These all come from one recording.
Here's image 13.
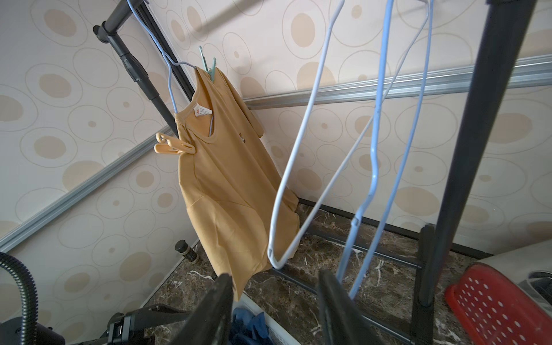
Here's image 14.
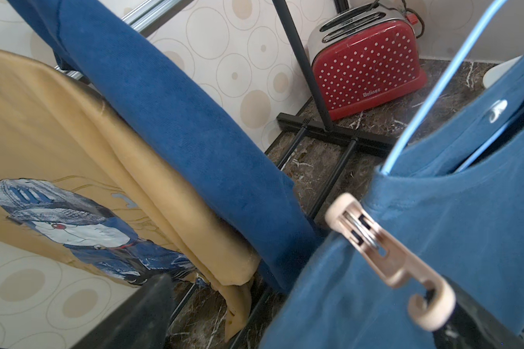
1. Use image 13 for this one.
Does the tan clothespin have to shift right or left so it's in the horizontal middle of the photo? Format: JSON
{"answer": "right"}
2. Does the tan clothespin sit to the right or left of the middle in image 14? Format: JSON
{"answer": "right"}
